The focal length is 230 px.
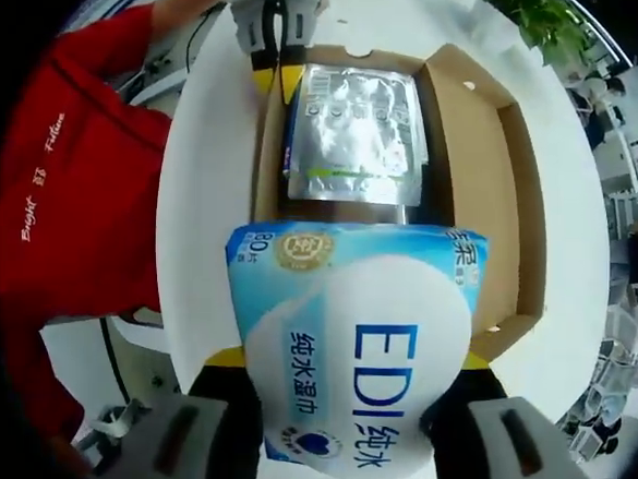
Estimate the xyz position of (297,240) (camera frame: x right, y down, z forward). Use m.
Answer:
(-0.007, 0.000, 0.069)

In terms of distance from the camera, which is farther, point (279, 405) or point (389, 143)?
point (389, 143)

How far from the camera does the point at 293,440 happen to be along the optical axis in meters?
0.063

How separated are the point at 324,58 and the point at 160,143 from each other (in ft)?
0.831

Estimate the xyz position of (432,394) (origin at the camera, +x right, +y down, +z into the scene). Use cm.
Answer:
(3.6, 5.1, 5.5)

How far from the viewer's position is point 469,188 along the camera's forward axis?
6.83 inches

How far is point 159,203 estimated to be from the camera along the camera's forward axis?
0.812 feet

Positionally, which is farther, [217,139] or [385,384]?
[217,139]

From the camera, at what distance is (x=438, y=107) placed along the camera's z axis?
17.3 centimetres

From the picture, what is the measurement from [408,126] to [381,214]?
97 mm

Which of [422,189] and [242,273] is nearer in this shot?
[242,273]

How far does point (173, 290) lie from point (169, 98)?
16.29 inches

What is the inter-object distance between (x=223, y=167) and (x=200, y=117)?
0.099 metres

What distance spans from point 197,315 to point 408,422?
0.255m

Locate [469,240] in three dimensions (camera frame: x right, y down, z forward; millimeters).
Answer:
(49, 0, 64)

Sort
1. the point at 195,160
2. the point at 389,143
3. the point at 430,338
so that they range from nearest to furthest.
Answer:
the point at 430,338
the point at 389,143
the point at 195,160

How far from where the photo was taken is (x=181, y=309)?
23.8 centimetres

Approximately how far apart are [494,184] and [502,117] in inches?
5.51

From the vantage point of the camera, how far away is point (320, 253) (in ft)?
0.216

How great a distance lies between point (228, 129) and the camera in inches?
10.26

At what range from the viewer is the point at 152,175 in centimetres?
25.1

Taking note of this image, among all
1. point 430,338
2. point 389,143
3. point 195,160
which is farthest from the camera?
point 195,160

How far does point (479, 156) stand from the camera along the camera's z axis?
0.187m
